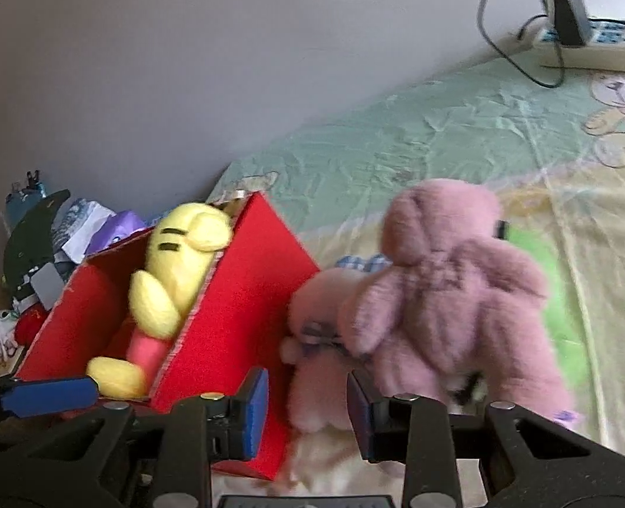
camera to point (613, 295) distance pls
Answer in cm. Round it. 25
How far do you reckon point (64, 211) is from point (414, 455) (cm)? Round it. 99
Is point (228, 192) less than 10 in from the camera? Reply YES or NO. NO.
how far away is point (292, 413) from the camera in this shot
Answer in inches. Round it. 12
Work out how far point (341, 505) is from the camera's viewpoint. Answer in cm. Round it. 5
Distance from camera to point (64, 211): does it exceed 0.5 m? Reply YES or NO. YES.
